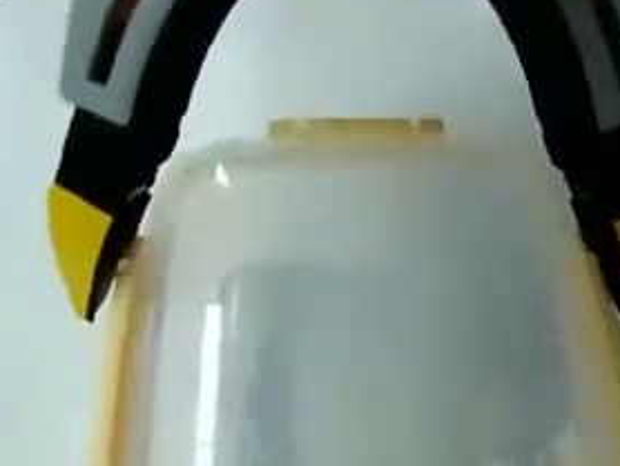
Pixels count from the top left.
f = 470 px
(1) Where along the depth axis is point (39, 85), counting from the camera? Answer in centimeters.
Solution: 35.4 centimeters.
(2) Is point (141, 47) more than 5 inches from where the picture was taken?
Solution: No.
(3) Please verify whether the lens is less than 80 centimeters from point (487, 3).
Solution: Yes.
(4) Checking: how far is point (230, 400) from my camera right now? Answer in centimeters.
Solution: 18.6 centimeters.
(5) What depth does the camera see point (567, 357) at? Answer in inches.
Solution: 7.3 inches.
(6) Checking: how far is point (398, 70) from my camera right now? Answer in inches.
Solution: 12.4 inches.
